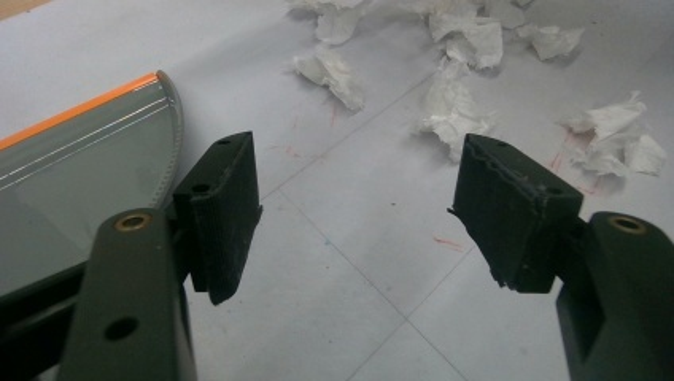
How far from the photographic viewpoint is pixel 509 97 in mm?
212

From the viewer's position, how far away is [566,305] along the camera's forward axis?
0.072 m

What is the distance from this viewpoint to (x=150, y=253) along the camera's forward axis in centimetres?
6.7

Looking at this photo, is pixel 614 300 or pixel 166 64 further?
pixel 166 64

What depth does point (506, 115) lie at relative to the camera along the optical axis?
0.671 feet

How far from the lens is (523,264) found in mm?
80

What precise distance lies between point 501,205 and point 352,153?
0.118 metres

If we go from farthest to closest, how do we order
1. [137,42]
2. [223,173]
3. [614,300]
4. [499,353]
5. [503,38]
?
[137,42]
[503,38]
[499,353]
[223,173]
[614,300]

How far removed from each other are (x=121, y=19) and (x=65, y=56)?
5.3 centimetres

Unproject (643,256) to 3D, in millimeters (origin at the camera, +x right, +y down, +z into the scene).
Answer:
(58, 13, 64)

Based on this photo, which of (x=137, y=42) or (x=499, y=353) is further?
(x=137, y=42)

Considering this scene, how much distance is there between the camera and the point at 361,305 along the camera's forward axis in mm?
152

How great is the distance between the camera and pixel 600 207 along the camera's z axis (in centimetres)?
17.0

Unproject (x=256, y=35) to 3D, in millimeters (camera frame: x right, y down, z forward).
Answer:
(-60, -117, 260)

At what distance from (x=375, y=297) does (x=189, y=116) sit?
16.0 centimetres

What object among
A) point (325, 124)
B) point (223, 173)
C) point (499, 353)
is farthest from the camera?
point (325, 124)

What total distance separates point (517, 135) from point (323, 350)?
156 millimetres

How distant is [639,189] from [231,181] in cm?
20.1

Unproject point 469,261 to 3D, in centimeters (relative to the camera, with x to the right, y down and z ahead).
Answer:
(6.3, 3.3, 16.0)

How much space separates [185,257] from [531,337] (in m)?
0.139

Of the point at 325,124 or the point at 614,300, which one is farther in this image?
the point at 325,124

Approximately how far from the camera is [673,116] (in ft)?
0.643

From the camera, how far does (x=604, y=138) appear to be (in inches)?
7.01
